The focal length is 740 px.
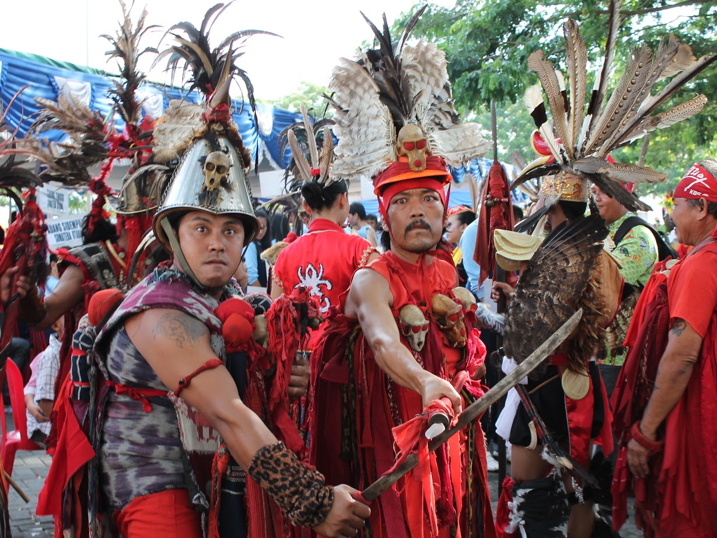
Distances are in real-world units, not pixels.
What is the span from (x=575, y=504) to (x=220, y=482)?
242 cm

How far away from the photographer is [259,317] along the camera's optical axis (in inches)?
105

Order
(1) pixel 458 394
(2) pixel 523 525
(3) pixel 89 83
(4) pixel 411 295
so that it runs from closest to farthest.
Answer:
1. (1) pixel 458 394
2. (4) pixel 411 295
3. (2) pixel 523 525
4. (3) pixel 89 83

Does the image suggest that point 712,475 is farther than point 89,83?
No

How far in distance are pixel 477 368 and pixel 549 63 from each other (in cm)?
146

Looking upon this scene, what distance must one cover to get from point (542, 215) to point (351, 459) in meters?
1.55

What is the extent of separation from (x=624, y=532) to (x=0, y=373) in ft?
13.8

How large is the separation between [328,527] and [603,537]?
254cm

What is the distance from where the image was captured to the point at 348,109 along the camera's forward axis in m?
3.58

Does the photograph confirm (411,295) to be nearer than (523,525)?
Yes

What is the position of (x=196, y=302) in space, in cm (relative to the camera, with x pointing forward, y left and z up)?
(244, 54, -11)

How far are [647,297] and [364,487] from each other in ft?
6.75

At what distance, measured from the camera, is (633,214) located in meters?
5.26

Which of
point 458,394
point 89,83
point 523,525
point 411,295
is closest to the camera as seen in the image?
point 458,394

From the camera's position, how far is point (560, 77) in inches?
140

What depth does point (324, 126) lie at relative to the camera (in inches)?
226

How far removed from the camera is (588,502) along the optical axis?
13.7 ft

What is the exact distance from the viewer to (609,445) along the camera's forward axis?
13.4 feet

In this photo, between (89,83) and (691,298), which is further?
(89,83)

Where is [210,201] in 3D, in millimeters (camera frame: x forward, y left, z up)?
(2519, 510, 232)

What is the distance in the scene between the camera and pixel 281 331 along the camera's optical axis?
265cm

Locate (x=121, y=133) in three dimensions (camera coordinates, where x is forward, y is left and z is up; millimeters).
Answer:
(4371, 1424, 810)

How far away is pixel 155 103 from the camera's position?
9535 millimetres
